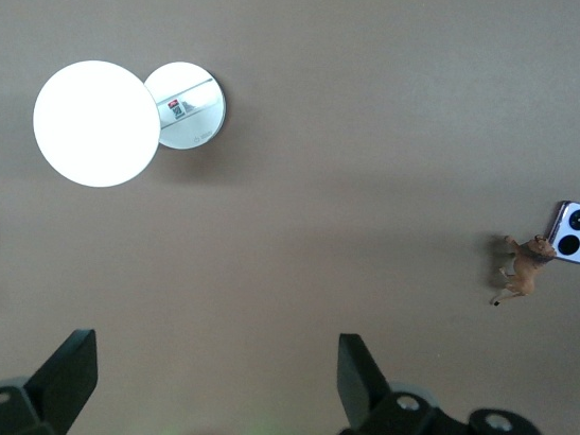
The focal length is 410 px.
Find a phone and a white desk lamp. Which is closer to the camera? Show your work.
Phone: at (564, 235), depth: about 59.9 cm
White desk lamp: at (100, 122), depth: about 38.6 cm
Comparison: 38.6 < 59.9
Closer: white desk lamp
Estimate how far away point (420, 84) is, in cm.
58.3
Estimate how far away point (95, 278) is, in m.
0.654
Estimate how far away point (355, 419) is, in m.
0.124
